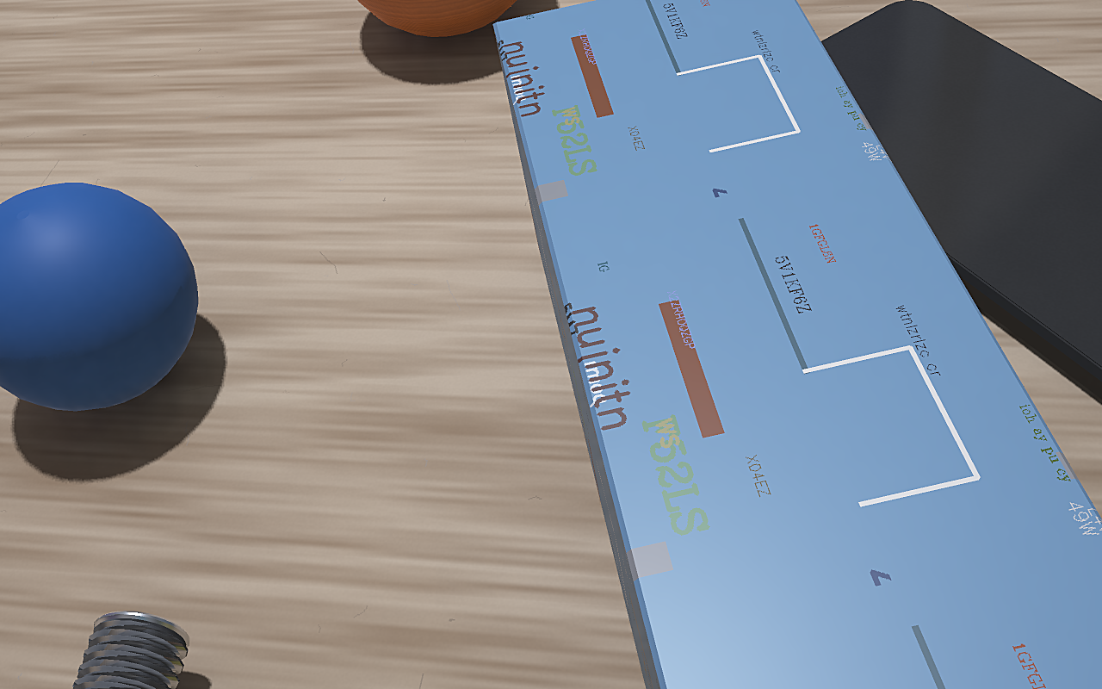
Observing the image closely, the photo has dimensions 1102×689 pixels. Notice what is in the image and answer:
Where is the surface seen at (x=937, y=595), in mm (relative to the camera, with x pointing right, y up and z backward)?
(53, -34, -151)

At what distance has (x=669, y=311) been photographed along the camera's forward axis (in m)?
0.190

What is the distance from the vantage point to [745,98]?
0.733 feet

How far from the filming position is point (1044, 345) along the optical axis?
25.9cm

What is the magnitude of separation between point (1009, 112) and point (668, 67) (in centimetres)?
12.4

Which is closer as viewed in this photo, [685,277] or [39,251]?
[685,277]

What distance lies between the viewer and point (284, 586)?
0.250m

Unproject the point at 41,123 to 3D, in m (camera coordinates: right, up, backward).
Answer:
(-0.174, 0.075, -0.379)

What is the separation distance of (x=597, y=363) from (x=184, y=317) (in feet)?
0.439

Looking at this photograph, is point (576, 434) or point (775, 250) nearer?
point (775, 250)

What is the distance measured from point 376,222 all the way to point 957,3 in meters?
0.196

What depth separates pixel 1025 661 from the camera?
14.4 cm

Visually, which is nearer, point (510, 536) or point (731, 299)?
point (731, 299)

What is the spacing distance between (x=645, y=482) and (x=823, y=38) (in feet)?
0.748

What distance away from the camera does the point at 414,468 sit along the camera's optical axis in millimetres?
266

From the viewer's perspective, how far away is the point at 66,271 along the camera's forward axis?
0.252 meters

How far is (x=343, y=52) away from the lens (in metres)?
0.382
